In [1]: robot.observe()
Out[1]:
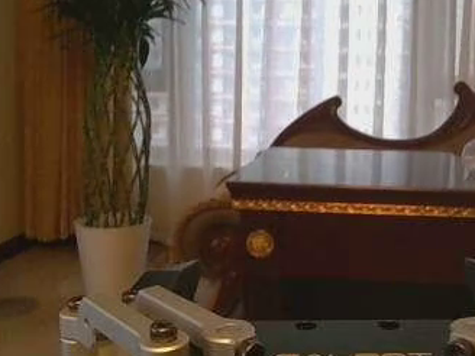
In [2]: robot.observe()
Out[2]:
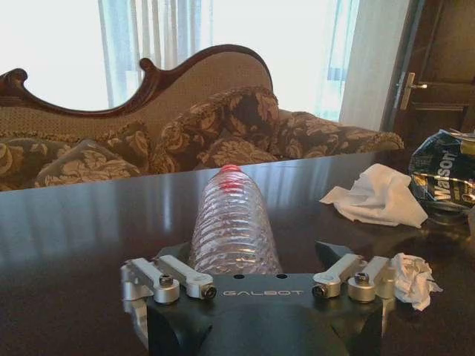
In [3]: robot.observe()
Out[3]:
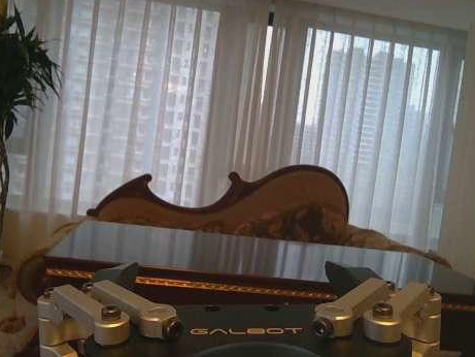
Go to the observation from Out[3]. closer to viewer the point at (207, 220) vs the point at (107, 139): point at (207, 220)
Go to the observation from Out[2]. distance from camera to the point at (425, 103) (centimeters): 200
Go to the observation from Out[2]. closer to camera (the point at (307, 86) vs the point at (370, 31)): point at (370, 31)
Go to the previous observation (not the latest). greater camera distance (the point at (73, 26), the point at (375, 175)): point at (73, 26)
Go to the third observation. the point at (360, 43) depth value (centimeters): 341
